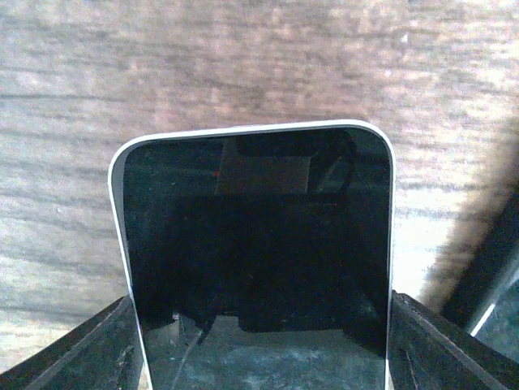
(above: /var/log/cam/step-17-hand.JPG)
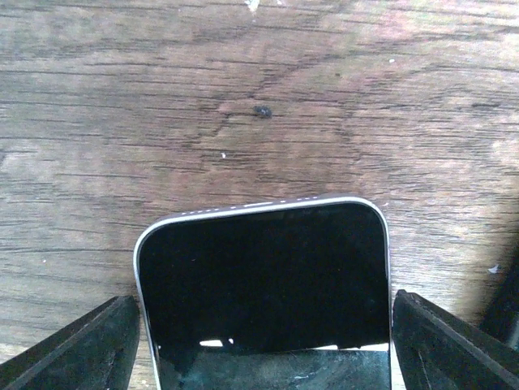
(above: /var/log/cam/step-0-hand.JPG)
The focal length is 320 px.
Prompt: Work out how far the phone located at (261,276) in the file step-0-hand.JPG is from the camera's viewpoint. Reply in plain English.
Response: Estimated at 8.8 cm.

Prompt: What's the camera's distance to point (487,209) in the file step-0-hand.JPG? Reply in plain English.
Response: 9.6 cm, roughly.

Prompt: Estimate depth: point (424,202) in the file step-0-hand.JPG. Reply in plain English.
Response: The depth is 9.5 cm.

